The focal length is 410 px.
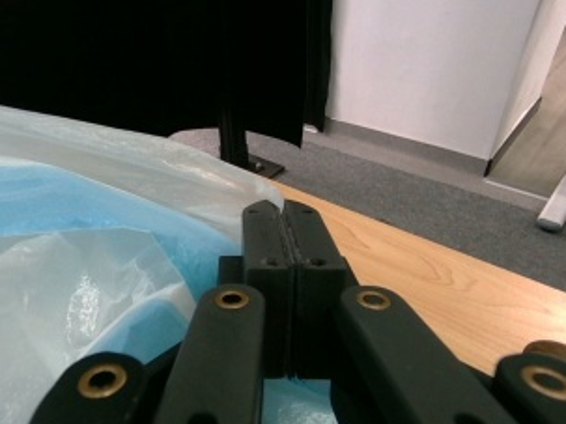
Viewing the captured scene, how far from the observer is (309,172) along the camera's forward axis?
174.1cm

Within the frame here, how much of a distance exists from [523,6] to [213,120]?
1111mm

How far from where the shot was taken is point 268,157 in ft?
6.066

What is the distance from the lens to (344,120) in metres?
1.902

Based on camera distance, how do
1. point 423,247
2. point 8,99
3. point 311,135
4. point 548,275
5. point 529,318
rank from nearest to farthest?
point 529,318
point 423,247
point 8,99
point 548,275
point 311,135

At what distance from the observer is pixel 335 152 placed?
1874mm

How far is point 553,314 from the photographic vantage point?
35.4cm

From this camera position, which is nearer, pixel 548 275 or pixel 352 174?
pixel 548 275

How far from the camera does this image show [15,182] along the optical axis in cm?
12.4

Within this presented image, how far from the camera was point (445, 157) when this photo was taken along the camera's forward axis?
5.627 feet

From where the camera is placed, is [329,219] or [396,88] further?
[396,88]

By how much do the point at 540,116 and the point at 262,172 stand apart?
140.0 centimetres

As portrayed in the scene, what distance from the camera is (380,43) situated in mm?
1653

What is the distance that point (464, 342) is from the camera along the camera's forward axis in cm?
33.1

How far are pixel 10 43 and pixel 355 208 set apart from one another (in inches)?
46.79

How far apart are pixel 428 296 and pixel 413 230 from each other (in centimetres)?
109.6

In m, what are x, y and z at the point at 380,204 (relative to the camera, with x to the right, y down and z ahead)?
(0.355, -0.028, 1.551)

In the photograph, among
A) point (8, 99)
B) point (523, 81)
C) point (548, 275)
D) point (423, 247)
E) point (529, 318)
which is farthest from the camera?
point (523, 81)

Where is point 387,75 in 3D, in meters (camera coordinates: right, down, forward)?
(0.420, -0.555, 1.696)

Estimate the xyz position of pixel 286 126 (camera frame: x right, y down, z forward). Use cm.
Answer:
(1.0, -31.2, 148.1)

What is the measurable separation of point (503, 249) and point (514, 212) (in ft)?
0.737

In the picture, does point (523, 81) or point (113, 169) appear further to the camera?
point (523, 81)

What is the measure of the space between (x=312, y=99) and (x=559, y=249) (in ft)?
3.578
